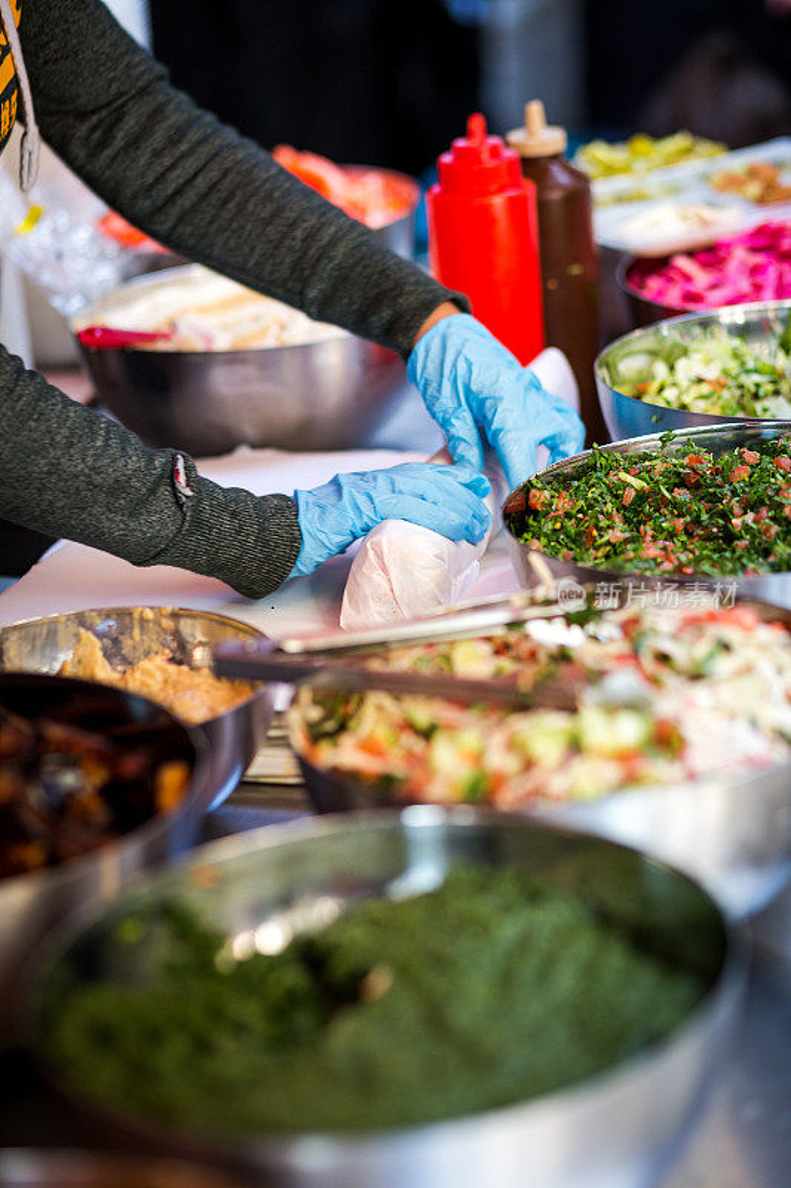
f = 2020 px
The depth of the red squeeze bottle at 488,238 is 155 cm.
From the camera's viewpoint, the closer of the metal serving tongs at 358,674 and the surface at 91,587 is the metal serving tongs at 358,674.
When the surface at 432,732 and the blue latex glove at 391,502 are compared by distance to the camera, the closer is the surface at 432,732.
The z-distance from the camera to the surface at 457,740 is 104 cm.
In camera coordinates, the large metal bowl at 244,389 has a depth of 158 cm.
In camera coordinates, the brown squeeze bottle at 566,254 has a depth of 160 cm.
